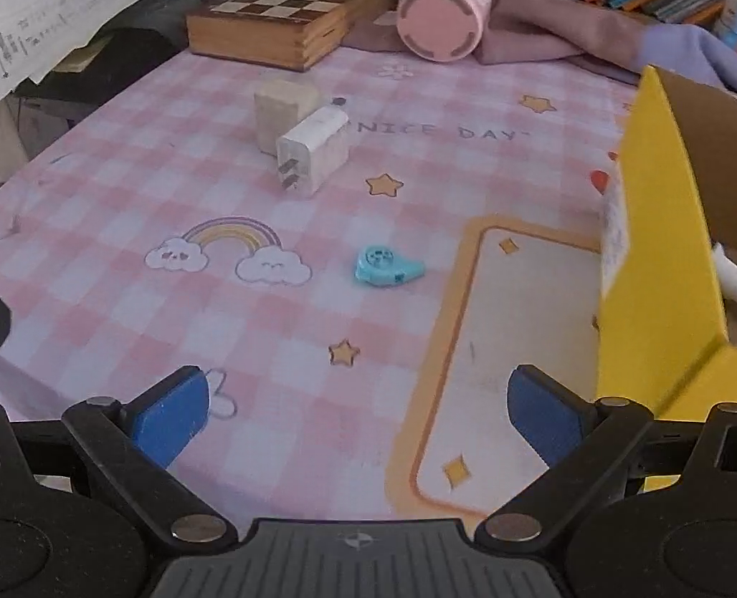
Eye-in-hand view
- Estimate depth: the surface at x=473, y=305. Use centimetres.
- The camera is 30 centimetres from the surface at x=473, y=305.
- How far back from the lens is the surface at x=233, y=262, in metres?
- It's about 0.32 metres away.
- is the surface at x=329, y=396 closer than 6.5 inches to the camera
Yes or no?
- no
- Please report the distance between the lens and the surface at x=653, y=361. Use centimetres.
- Estimated at 19 centimetres.
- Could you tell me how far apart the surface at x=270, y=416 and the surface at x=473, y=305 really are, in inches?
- roughly 5 inches
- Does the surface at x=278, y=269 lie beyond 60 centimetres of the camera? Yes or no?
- no
